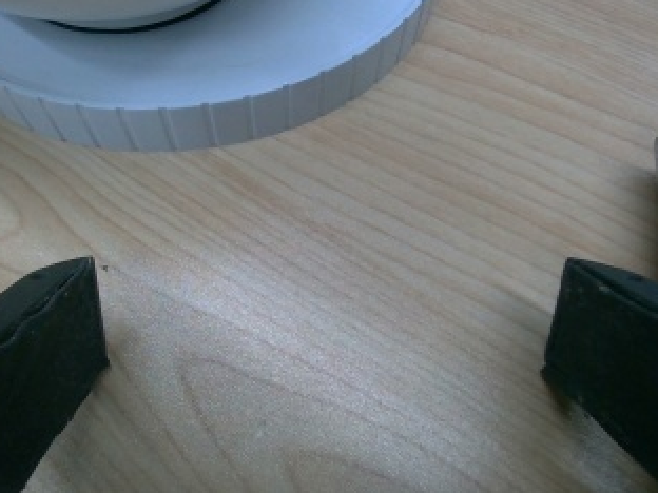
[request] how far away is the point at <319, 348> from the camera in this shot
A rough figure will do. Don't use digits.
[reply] Ten centimetres.
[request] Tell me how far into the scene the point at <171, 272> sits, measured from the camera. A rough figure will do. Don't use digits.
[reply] Ten centimetres.
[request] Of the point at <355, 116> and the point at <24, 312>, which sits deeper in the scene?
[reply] The point at <355, 116>.
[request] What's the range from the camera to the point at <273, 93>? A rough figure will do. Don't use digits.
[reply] Eleven centimetres.
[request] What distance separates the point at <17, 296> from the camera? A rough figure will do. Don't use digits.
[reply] Six centimetres.
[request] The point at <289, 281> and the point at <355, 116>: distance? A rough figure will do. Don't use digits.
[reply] Five centimetres.
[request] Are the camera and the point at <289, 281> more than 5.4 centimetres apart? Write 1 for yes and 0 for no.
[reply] 1
